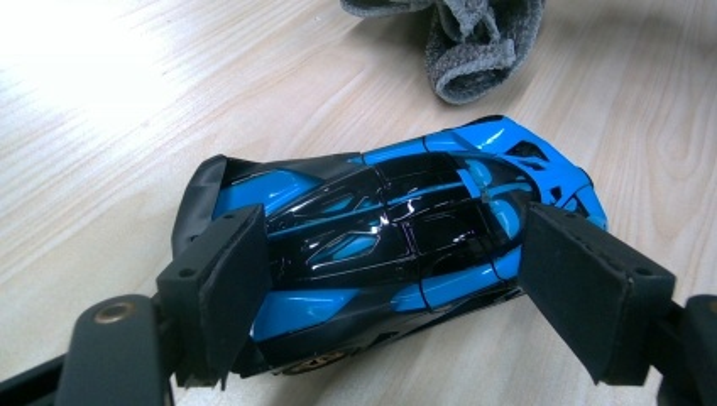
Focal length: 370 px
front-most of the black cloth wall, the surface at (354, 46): No black cloth wall in this image.
measured depth of the surface at (251, 63): 197 mm.
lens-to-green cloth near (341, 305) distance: Not in frame.
cloth (x, y): (479, 43)
car pixel: (381, 229)
